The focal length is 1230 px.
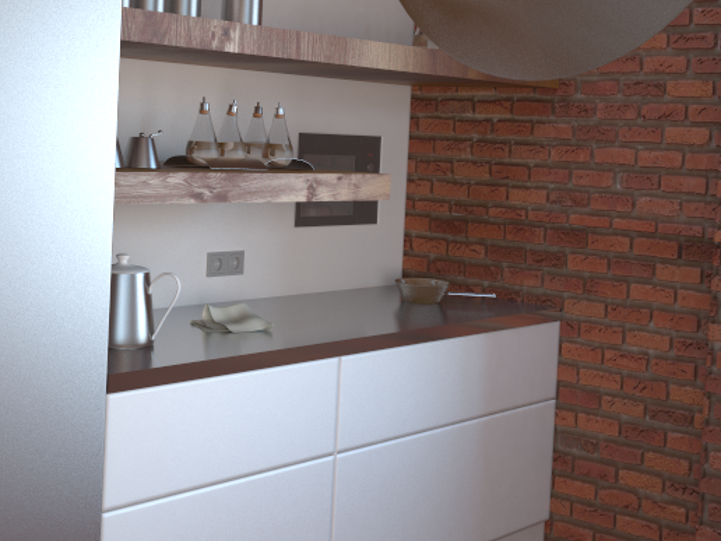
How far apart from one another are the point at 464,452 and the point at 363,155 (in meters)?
1.19

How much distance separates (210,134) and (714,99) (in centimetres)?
166

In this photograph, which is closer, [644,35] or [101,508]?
[644,35]

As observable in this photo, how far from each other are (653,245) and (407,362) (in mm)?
994

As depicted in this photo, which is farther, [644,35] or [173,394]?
[173,394]

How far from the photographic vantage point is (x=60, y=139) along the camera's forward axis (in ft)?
8.68

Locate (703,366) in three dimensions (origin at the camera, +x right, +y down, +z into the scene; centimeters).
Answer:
(111, 31, 401)

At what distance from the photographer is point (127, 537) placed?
294 centimetres

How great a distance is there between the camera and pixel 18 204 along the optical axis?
2.59m

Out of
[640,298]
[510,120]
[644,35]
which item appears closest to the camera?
[644,35]

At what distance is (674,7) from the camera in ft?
1.91

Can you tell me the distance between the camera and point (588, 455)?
432cm

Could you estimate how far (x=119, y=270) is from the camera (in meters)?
3.14

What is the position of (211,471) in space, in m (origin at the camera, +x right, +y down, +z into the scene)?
(-0.37, 0.50, 3.12)

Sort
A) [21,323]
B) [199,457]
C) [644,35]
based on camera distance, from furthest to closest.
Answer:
[199,457]
[21,323]
[644,35]

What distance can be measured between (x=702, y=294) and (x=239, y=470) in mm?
1682

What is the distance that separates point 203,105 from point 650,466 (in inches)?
76.7

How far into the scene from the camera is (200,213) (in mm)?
3954

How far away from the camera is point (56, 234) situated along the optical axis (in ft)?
8.75

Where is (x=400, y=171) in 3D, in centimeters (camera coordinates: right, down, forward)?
(15, -38, 472)

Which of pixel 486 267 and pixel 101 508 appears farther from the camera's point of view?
pixel 486 267

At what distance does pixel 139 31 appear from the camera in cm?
285

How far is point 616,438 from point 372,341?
45.2 inches
